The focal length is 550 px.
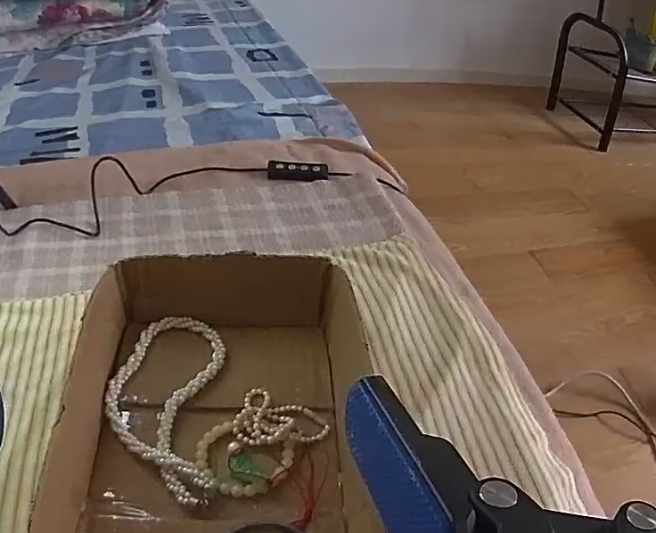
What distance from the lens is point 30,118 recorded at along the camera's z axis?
72.6 centimetres

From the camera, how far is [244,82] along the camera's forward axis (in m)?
0.90

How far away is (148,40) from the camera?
3.487ft

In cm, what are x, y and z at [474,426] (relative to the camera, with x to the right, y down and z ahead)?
(10.7, 11.0, 36.7)

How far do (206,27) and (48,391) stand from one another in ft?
3.56

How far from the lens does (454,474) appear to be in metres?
0.09

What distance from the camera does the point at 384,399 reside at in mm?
110

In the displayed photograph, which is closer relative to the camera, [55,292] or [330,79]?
[55,292]

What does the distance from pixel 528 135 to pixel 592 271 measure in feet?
2.15

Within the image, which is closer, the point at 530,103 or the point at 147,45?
the point at 147,45

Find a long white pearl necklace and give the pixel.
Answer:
(159, 404)

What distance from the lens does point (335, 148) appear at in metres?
0.68

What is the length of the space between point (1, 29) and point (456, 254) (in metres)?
1.07

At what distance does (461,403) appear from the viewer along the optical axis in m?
0.38

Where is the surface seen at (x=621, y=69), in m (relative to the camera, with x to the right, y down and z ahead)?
(0.950, -0.563, 1.452)

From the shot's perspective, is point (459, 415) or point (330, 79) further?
point (330, 79)

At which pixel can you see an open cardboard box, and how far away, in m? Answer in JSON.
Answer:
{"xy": [88, 358], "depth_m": 0.312}

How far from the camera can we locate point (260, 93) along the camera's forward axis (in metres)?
0.86

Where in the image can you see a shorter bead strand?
(262,426)

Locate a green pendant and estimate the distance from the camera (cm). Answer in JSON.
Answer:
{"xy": [241, 464], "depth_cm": 31.7}

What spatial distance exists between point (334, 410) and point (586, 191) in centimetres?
127.0
